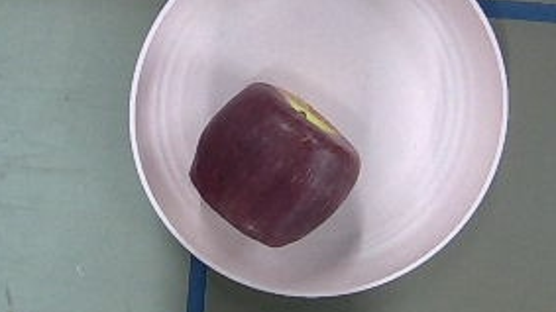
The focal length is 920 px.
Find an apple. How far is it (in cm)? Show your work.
Pixel: (278, 169)
Endpoints: (217, 112), (325, 220)
Size in the image = sqrt((325 - 217)**2 + (220 - 112)**2) = 153 px
Real size ~ 7.4 cm
Depth = focal length * real size / size in the image = 920 * 7.4 / 153 = 44.5 cm
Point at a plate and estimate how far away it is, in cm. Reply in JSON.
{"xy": [334, 12], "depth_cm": 48.7}
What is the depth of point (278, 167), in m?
0.423
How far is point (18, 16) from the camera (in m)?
0.483
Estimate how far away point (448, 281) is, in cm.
52.4
